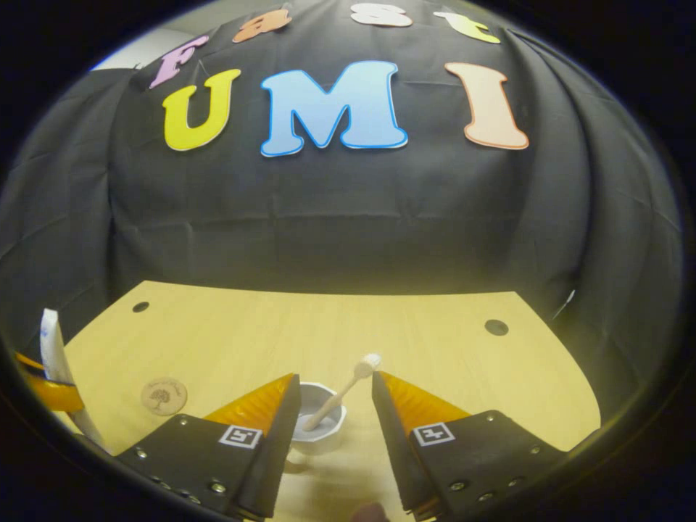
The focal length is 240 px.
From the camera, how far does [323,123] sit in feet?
1.453

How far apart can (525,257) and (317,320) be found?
1.743ft

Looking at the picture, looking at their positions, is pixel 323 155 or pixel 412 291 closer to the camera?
pixel 323 155

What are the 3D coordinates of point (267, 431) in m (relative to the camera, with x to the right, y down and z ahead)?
(-0.032, 0.077, 0.069)

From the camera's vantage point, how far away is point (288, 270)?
0.574m

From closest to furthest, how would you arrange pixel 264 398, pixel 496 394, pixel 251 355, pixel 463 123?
pixel 264 398, pixel 496 394, pixel 251 355, pixel 463 123

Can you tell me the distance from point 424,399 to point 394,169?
471 mm

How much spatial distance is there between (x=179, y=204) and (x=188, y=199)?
0.132 feet

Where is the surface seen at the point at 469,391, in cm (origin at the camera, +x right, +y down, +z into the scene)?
(17.4, 19.7, 25.3)

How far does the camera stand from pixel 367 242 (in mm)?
523

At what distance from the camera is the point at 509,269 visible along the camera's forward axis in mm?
507

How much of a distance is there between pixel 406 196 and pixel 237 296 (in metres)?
0.446

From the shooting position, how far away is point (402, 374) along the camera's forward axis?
0.296 metres

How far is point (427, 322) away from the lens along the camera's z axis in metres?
0.416

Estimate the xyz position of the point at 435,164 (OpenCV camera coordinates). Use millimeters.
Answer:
(183, -230, 441)

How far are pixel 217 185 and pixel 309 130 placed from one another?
0.908ft

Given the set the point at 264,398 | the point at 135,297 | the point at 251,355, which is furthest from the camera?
the point at 135,297

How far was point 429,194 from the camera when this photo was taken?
46.6cm

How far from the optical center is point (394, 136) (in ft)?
1.420

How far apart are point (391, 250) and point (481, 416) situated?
1.534 feet

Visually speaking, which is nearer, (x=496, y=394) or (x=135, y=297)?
(x=496, y=394)

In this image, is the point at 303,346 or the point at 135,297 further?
the point at 135,297

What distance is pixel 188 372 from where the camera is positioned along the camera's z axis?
26.0cm
